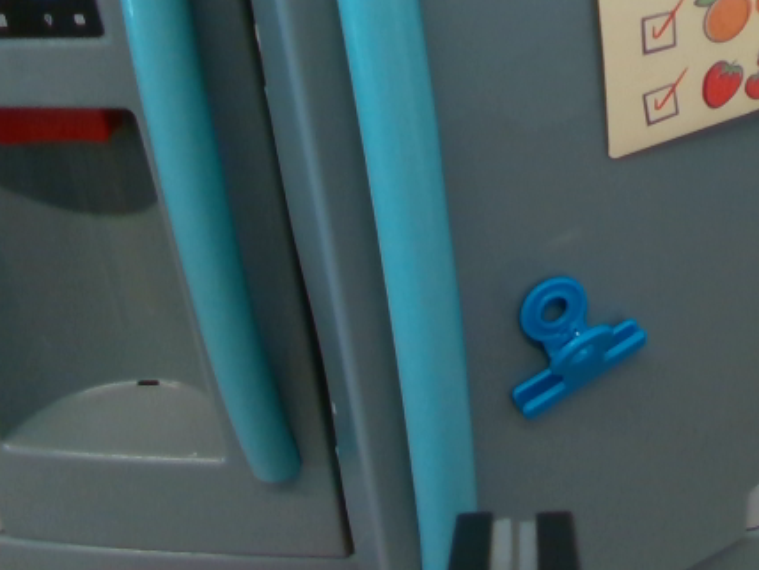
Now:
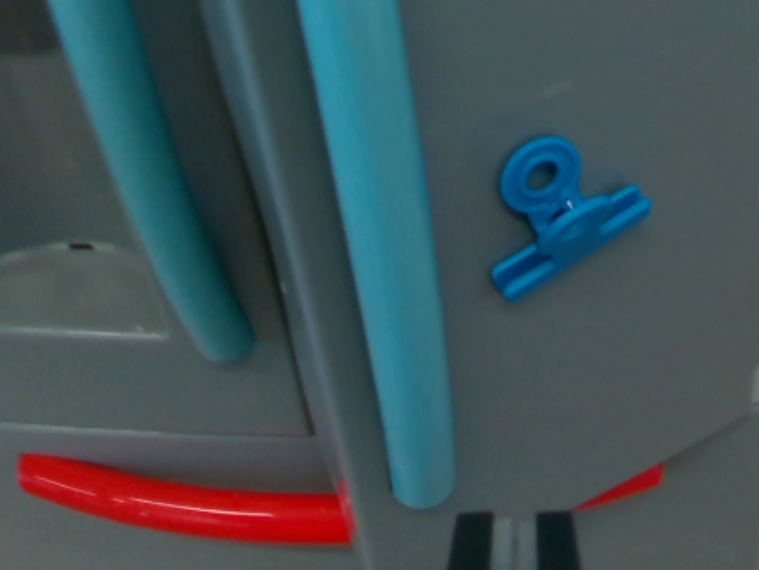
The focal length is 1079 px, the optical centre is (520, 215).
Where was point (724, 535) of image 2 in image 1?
out of view
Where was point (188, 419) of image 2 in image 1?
[237, 541]
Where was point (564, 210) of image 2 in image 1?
[573, 337]
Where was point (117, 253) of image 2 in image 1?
[181, 387]
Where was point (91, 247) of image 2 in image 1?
[158, 383]
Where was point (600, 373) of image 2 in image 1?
[607, 490]
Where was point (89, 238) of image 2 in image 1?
[157, 376]
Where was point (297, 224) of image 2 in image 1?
[354, 347]
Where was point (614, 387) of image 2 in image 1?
[620, 504]
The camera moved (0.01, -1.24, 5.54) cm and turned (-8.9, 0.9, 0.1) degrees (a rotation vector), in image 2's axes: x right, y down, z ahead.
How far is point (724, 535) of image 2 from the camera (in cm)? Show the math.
In image 1: out of view, so can't triangulate
Depth ≈ 42.7 cm
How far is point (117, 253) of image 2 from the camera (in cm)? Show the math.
In image 1: (181, 387)
Lens distortion: small
With the camera's turn undone = (181, 387) rotated by (8.9, -0.9, -0.1) degrees = (167, 219)
Disparity in x = 167 - 117 = 50 px
Pixels from centre = 167 - 520 = -353 px
Depth = (focal length × move right - pixels from centre × move ahead) / disparity = (1079 × 0.01 - (-353) × 5.54) / 50 = (10.79 - (-1955.62)) / 50 = 1966.41 / 50 = 39.3 cm
